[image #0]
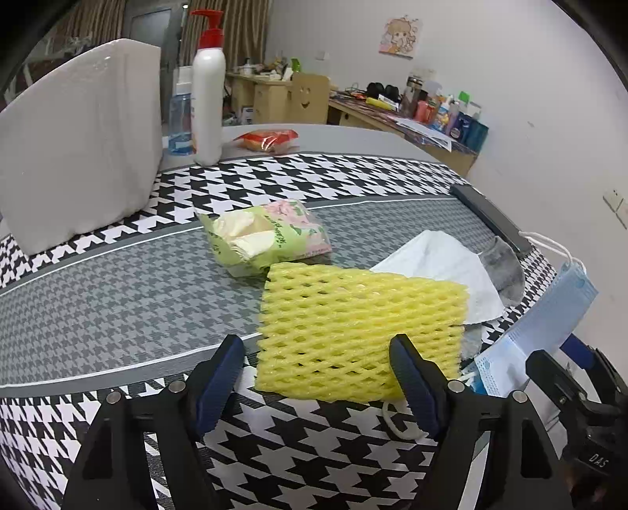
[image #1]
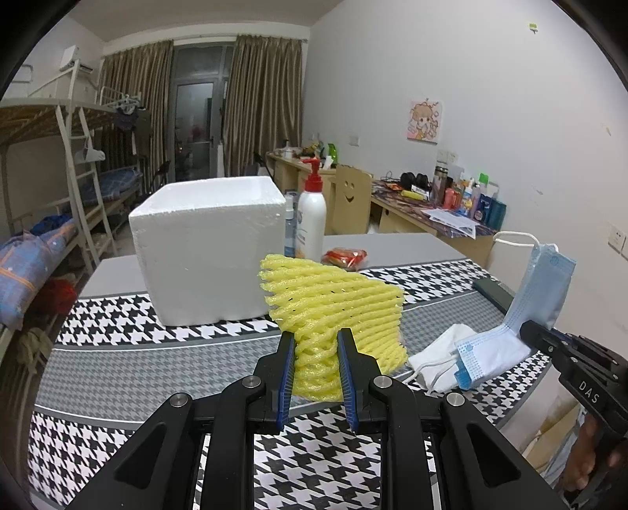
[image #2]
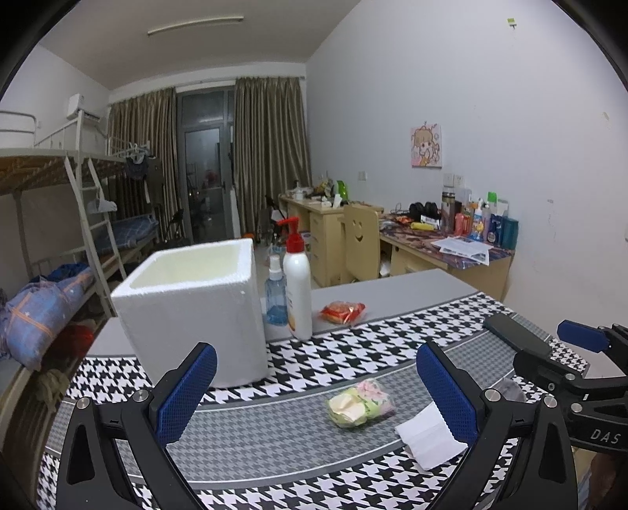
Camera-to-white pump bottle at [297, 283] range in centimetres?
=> about 35.8 centimetres
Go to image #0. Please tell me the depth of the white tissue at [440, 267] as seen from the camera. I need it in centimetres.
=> about 15.5 centimetres
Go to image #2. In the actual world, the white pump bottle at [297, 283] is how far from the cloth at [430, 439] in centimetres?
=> about 27.7 centimetres
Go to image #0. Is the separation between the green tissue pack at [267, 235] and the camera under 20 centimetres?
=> yes
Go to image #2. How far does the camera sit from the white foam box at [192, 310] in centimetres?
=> about 23.3 centimetres
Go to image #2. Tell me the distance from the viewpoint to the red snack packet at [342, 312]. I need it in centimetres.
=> about 43.6 centimetres
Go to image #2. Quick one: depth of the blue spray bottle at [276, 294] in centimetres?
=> about 42.5 centimetres
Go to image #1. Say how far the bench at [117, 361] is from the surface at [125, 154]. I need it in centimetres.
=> about 381.5 centimetres
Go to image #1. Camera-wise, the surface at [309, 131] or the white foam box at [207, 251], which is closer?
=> the white foam box at [207, 251]
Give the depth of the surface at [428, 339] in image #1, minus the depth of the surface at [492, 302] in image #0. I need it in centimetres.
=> 18.4 centimetres
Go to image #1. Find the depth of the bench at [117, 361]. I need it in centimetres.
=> about 21.1 centimetres
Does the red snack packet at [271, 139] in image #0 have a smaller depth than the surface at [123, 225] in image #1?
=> yes
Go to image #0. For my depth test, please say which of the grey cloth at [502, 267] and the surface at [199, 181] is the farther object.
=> the surface at [199, 181]
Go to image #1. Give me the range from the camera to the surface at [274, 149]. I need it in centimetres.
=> about 335.6 centimetres
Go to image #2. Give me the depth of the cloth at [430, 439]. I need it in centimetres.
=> about 19.0 centimetres
